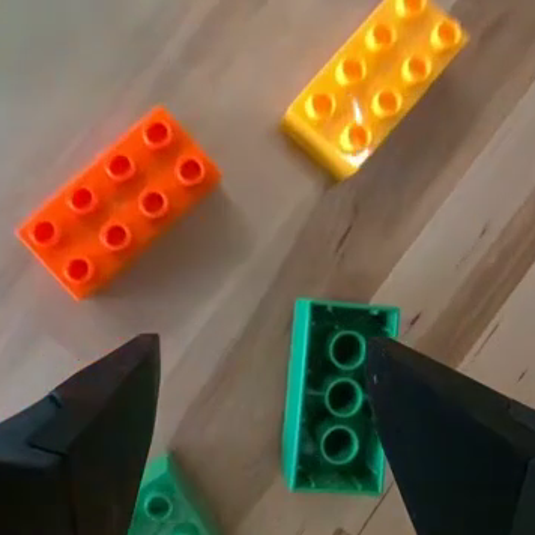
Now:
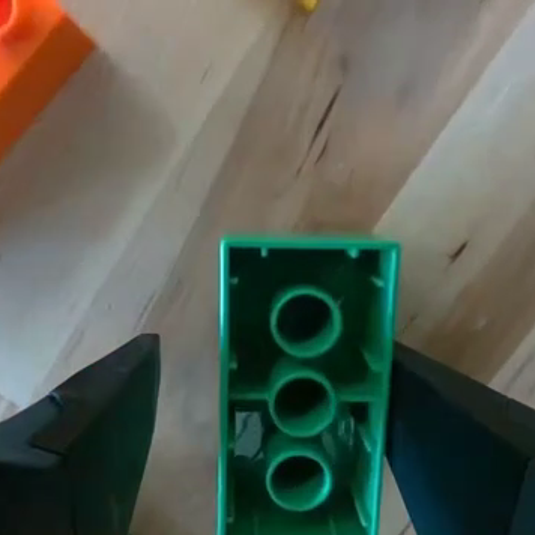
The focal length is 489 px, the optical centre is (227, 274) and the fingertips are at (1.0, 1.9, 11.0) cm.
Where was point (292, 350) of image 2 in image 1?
[340, 365]
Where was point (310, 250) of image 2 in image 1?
[352, 309]
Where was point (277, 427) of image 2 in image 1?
[329, 411]
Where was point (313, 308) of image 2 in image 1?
[351, 342]
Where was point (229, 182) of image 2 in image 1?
[287, 271]
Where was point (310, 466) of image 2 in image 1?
[345, 435]
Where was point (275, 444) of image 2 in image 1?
[327, 421]
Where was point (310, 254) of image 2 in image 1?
[352, 311]
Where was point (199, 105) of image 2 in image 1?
[273, 226]
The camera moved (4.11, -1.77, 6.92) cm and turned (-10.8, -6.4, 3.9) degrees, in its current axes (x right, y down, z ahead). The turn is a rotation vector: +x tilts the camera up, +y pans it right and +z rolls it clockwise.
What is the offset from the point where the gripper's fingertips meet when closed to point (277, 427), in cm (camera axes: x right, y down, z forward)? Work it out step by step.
Same point in image 1: (329, 411)
Lens distortion: small
With the camera's turn undone = (329, 411) rotated by (10.8, 6.4, -3.9) degrees = (389, 309)
Shift in y = 309 − 427 = -118 px
Pixels from centre = 309 − 274 = 35 px
Depth = (focal length × move down − pixels from centre × move ahead) / shift = (489 × (-1.77) − 35 × 6.92) / (-118) = (-865.53 − 242.2) / (-118) = -1107.73 / (-118) = 9.4 cm
Right of the camera = (x − centre x) × depth / focal length = (277 − 227) × 9.4 / 489 = 1.0 cm
Down from the camera = (y − centre y) × depth / focal length = (427 − 274) × 9.4 / 489 = 2.9 cm
From the fingertips = (right, down, depth) − fingertips = (1.0, 2.9, 9.4) − (1.0, 1.9, 11.0) = (0.0, 1.0, -1.6) cm
Between the fingers? yes
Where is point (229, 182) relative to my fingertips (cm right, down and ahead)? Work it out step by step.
Same point in image 1: (287, 271)
Lens distortion: small
With the camera's turn undone = (287, 271) rotated by (10.8, 6.4, -3.9) degrees = (342, 170)
Shift in x = 342 − 229 = 113 px
Pixels from centre = 342 − 227 = 115 px
Depth = (focal length × move right − pixels from centre × move ahead) / shift = (489 × 4.11 − 115 × 6.92) / 113 = (2009.79 − 795.8) / 113 = 1213.99 / 113 = 10.7 cm
Right of the camera = (x − centre x) × depth / focal length = (229 − 227) × 10.7 / 489 = 0.0 cm
Down from the camera = (y − centre y) × depth / focal length = (182 − 274) × 10.7 / 489 = -2.0 cm
From the fingertips = (right, down, depth) − fingertips = (0.0, -2.0, 10.7) − (1.0, 1.9, 11.0) = (-1.0, -3.9, -0.3) cm
Between the fingers? no
